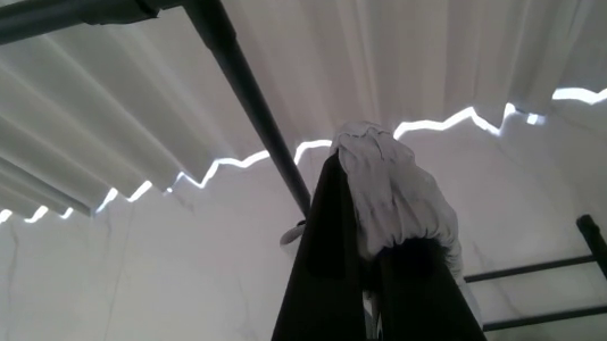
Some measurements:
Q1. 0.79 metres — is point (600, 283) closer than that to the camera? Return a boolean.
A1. false

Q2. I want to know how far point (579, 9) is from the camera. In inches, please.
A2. Point (579, 9) sits about 39.7 inches away.

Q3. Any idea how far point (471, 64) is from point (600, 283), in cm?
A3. Straight line: 77.7 centimetres.

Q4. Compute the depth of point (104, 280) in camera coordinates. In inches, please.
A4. The camera is 59.3 inches from point (104, 280).

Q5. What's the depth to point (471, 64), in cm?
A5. 120.9 centimetres, roughly.

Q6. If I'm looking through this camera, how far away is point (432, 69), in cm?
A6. It's roughly 121.6 centimetres from the lens.

